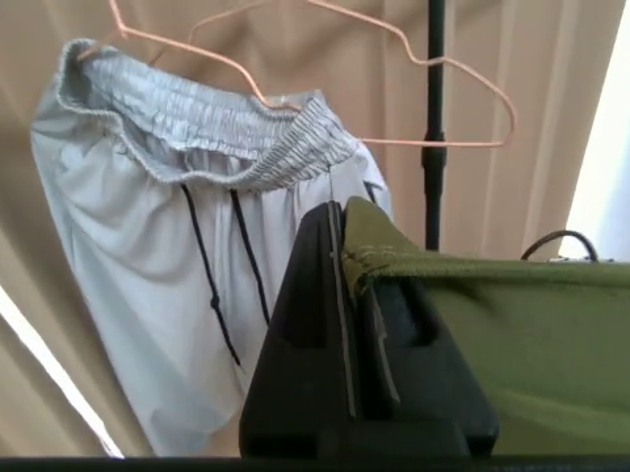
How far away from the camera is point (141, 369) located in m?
0.603

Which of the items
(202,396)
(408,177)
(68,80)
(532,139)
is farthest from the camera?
(532,139)

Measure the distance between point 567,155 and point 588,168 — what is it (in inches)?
2.96

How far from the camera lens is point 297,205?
12.83 inches

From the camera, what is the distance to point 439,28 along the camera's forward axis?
49.4cm

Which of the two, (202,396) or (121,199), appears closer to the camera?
(121,199)

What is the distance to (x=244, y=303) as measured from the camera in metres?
0.417

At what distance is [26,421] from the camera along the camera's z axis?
0.610 metres

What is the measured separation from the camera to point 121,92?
1.176 ft

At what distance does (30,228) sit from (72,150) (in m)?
0.151

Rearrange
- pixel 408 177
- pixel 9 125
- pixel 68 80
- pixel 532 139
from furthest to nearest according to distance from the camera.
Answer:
1. pixel 532 139
2. pixel 408 177
3. pixel 9 125
4. pixel 68 80

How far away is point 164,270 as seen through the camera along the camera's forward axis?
47.6 cm

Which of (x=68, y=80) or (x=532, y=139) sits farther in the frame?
(x=532, y=139)

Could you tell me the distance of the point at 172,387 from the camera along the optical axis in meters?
0.610

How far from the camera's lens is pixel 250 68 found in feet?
1.809

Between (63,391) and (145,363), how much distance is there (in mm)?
131

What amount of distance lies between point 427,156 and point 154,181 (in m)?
0.351

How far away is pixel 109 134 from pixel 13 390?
41.8 cm

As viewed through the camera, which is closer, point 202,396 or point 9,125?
point 9,125

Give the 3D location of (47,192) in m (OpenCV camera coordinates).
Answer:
(-0.274, -0.045, 0.438)

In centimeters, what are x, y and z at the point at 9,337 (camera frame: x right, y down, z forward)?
(-37.7, 12.6, 52.4)

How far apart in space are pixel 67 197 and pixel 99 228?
44mm

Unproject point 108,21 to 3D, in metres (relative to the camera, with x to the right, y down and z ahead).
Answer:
(-0.224, -0.233, 0.462)
